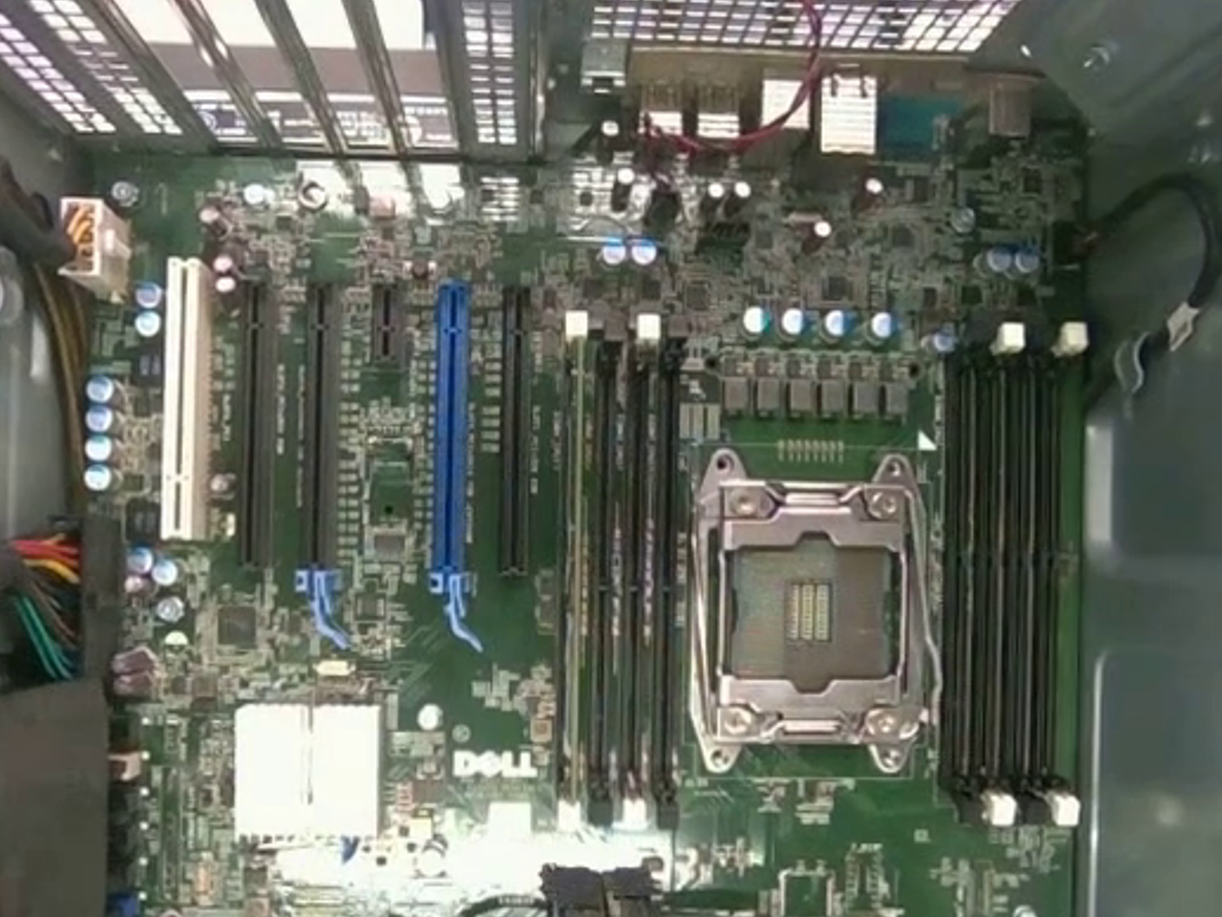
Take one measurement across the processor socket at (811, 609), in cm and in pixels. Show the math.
Real size ≈ 8.4 cm
Edge pixels: (811, 484), (811, 742)
Size in pixels = 742 - 484 = 258 px
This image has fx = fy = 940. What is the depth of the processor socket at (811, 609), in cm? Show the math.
Depth = focal length · real size / size in pixels = 940 · 8.4 / 258 = 30.6 cm
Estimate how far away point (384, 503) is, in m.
0.30
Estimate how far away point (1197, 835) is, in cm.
25.7
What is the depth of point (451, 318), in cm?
29.7
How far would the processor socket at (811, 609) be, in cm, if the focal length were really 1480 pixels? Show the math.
Depth = focal length · real size / size in pixels = 1480 · 8.4 / 258 = 48.2 cm
